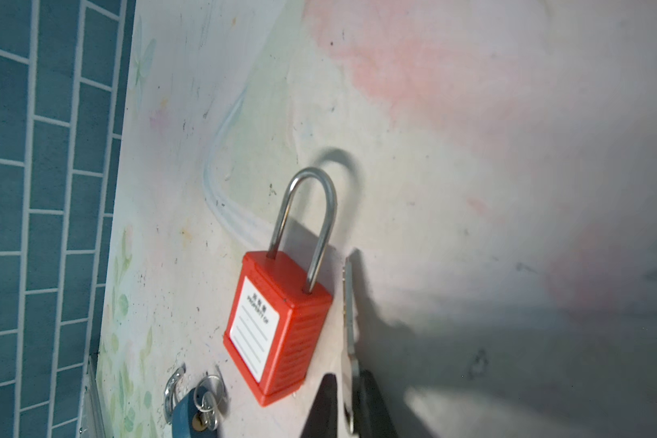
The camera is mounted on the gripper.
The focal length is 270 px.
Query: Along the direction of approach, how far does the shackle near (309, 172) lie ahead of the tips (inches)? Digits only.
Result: 2
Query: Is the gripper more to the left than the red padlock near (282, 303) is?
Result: No.
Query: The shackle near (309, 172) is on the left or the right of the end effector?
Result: left
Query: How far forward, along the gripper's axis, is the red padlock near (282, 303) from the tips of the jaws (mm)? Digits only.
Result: 16
